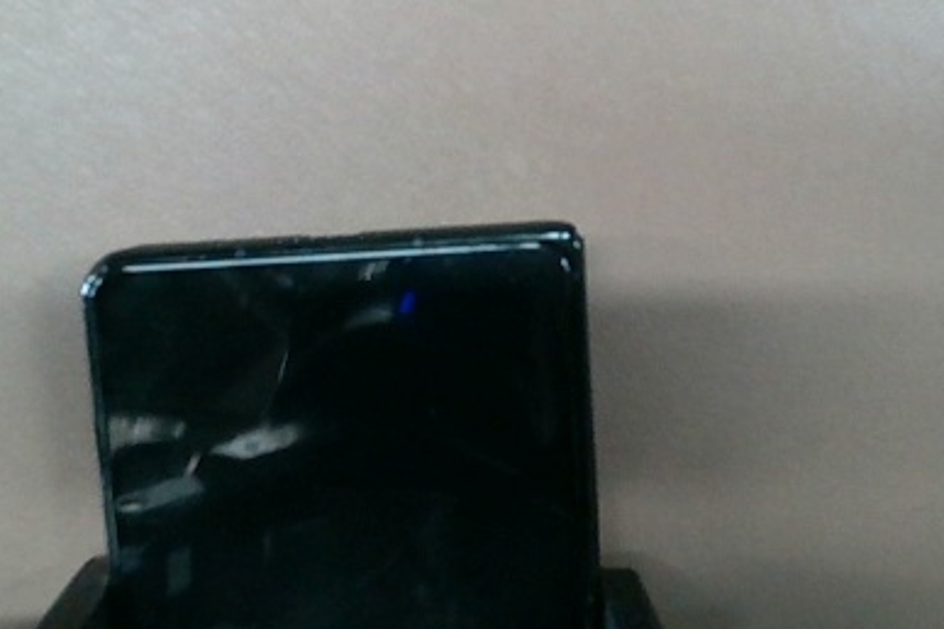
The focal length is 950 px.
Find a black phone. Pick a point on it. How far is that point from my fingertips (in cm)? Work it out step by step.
Where the fingertips would meet: at (363, 601), depth ≈ 16.4 cm
Black phone: at (342, 422), depth ≈ 12.7 cm
Ahead = object depth − fingertip depth = 12.7 − 16.4 = -3.7 cm
Right of the fingertips ≈ 0.0 cm
Down from the fingertips ≈ -3.8 cm
Straight-line distance = √(ahead² + right² + down²) = √((-3.7)² + 0.0² + (-3.8)²) = 5.3 cm
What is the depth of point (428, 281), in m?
0.125
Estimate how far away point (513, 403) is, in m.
0.126
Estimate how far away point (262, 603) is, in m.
0.130
